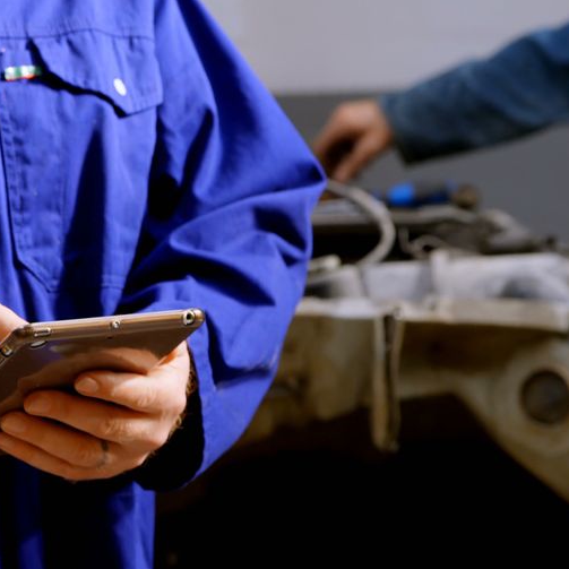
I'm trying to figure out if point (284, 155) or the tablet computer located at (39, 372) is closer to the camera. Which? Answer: The tablet computer located at (39, 372)
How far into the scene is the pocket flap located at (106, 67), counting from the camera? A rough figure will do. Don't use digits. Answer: One hundred forty-four centimetres
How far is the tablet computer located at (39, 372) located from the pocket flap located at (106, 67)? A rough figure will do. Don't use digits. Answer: Twenty-eight centimetres
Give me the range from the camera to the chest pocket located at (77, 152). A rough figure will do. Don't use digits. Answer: One hundred forty-three centimetres
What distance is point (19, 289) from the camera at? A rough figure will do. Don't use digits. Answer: One hundred forty centimetres
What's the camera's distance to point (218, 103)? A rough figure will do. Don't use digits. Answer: One hundred fifty-two centimetres
